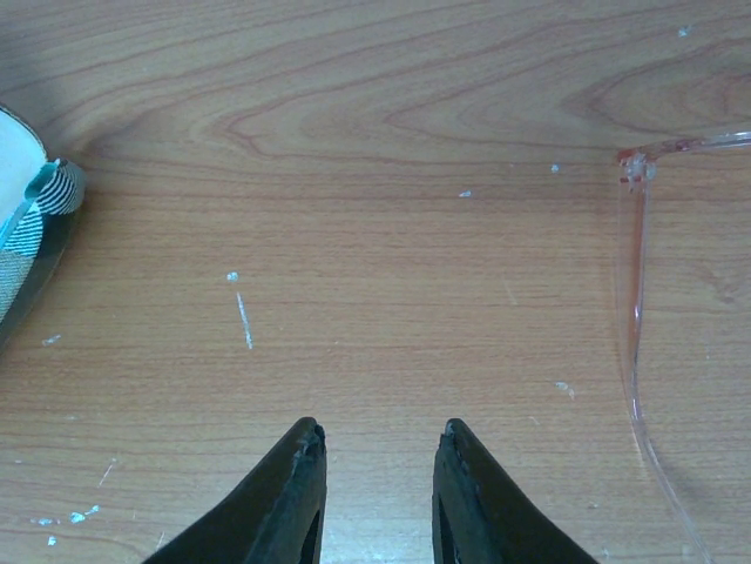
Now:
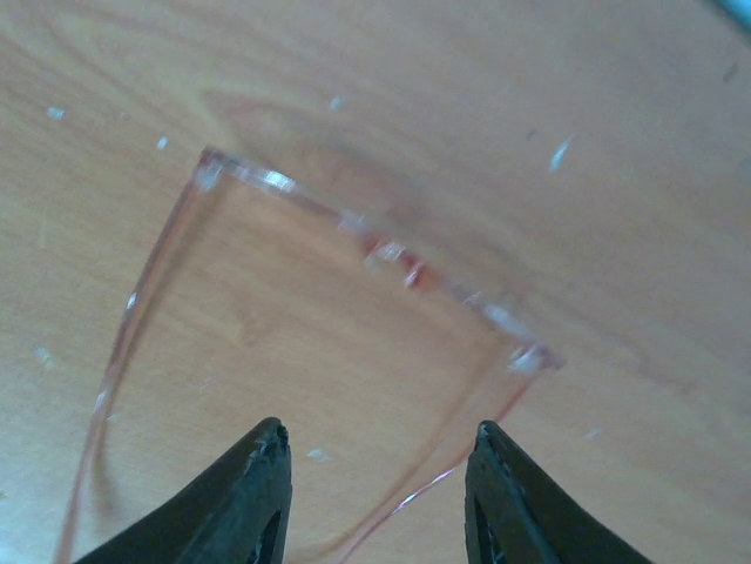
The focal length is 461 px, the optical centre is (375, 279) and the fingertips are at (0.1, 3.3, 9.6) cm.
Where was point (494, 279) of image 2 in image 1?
out of view
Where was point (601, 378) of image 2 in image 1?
out of view
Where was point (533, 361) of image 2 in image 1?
out of view
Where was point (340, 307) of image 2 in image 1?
out of view
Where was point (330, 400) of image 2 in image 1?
out of view
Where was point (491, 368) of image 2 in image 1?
out of view
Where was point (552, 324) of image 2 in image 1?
out of view
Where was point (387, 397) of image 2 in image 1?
out of view
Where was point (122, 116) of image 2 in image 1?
[512, 167]
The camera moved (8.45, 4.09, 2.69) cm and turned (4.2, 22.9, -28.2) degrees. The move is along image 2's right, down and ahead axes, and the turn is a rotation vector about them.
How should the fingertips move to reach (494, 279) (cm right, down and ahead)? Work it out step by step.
Match in image 1: out of view, so can't triangulate
Depth by eye ≈ 20.5 cm
Right of the camera = (x − centre x) × depth ÷ focal length = (494 − 375) × 20.5 ÷ 461 = 5.3 cm
Down from the camera = (y − centre y) × depth ÷ focal length = (279 − 279) × 20.5 ÷ 461 = 0.0 cm
From the fingertips = (right, down, depth) − fingertips = (5.3, 0.0, 20.5) − (0.1, 3.3, 9.6) = (5.2, -3.3, 10.9) cm
Between the fingers? no
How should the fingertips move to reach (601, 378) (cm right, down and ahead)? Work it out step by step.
Match in image 1: out of view, so can't triangulate
Depth by eye ≈ 22.0 cm
Right of the camera = (x − centre x) × depth ÷ focal length = (601 − 375) × 22.0 ÷ 461 = 10.8 cm
Down from the camera = (y − centre y) × depth ÷ focal length = (378 − 279) × 22.0 ÷ 461 = 4.7 cm
From the fingertips = (right, down, depth) − fingertips = (10.8, 4.7, 22.0) − (0.1, 3.3, 9.6) = (10.7, 1.4, 12.4) cm
Between the fingers? no
